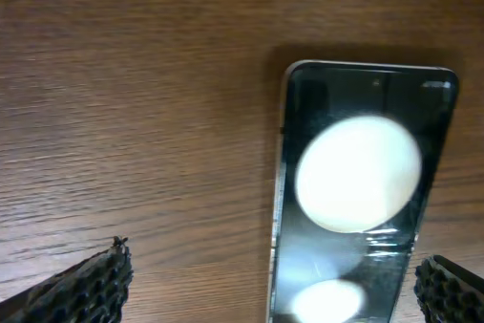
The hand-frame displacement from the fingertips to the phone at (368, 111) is 3.7 cm to the right, 3.4 cm up and 5.4 cm forward.
